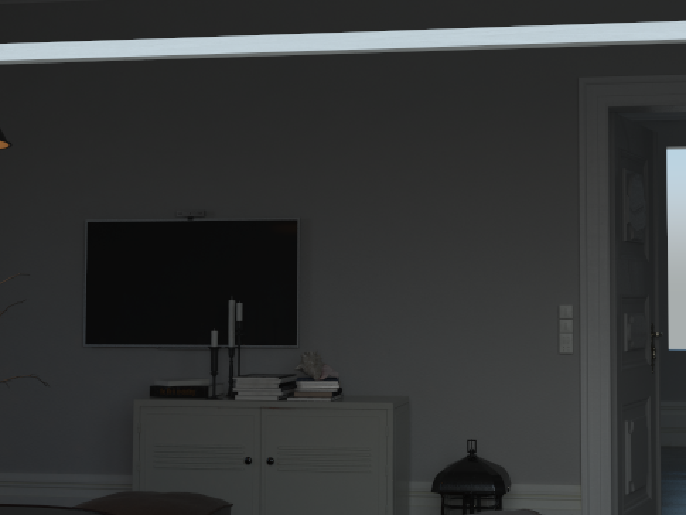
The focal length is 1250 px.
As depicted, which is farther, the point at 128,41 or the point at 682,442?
the point at 682,442

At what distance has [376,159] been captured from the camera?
19.3 feet

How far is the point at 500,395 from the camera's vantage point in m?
5.71

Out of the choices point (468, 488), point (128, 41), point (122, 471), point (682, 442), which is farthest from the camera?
point (682, 442)

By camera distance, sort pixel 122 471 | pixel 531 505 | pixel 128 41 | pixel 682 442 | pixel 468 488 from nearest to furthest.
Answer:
pixel 128 41, pixel 468 488, pixel 531 505, pixel 122 471, pixel 682 442

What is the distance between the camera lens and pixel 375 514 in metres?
5.30

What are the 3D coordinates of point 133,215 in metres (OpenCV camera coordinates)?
(-1.00, -0.20, 6.14)

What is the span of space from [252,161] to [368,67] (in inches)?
28.1

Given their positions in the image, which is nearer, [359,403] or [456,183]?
[359,403]

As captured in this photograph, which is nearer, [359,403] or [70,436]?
[359,403]

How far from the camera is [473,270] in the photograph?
5757 millimetres

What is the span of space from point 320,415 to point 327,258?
34.0 inches

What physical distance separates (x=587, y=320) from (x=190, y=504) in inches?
77.6

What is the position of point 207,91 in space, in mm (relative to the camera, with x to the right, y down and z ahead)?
(-649, -800, 6073)

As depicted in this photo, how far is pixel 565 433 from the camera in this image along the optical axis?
5.64 metres

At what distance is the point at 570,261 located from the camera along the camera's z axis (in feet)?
18.6

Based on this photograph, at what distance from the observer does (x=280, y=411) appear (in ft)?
17.7

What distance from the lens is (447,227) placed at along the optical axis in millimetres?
5790

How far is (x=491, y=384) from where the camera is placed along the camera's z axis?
5720 millimetres

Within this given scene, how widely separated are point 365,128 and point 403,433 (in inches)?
56.6

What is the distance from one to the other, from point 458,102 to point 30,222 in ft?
7.16

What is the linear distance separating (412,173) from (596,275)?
0.97 m

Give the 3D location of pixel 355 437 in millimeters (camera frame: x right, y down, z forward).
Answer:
(57, 760, 5325)
